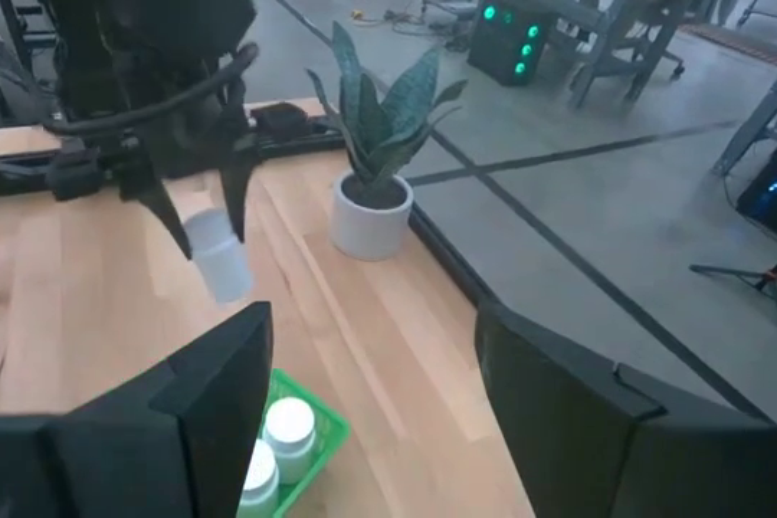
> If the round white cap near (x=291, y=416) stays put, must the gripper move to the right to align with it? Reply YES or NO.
NO
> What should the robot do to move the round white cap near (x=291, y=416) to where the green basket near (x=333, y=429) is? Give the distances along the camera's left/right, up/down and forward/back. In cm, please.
Right by 3.1 centimeters, down by 2.0 centimeters and forward by 3.0 centimeters
